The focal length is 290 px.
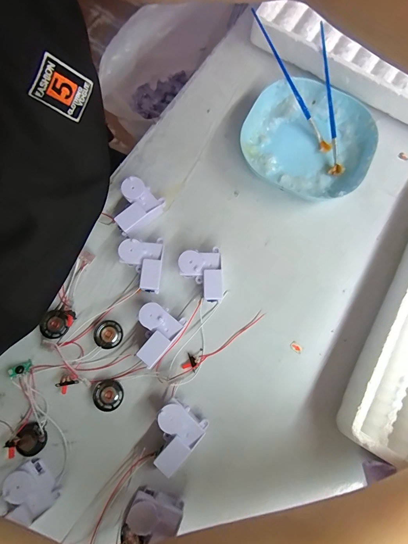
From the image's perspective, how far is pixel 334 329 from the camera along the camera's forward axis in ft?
0.921

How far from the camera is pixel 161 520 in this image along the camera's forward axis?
0.225 meters

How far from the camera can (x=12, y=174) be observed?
0.215 m

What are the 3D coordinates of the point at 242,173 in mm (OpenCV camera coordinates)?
(42, -106, 311)

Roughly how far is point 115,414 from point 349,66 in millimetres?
423

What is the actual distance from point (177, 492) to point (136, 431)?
60 mm

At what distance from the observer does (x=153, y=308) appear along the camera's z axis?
25.6 centimetres

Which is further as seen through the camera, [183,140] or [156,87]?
[156,87]

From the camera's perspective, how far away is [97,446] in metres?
0.254

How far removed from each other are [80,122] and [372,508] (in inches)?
13.53

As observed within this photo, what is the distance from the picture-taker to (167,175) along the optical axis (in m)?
0.312

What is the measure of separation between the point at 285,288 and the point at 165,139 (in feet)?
0.681

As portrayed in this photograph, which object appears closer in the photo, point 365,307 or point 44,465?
point 44,465

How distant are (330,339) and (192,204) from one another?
19.3cm

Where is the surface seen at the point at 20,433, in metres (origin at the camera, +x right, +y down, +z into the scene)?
(-0.157, 0.138, 0.246)

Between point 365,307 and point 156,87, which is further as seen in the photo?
point 156,87

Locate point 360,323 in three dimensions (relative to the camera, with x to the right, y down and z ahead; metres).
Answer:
(0.153, 0.050, 0.281)

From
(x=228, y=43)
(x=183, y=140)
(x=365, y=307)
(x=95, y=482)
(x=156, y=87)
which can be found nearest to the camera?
(x=95, y=482)

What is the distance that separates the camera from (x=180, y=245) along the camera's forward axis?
298mm

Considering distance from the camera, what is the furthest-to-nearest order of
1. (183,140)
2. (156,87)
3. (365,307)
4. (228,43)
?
(156,87)
(228,43)
(183,140)
(365,307)

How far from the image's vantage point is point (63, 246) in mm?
279

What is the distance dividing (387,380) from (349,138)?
254 mm

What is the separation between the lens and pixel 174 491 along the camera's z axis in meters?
0.244
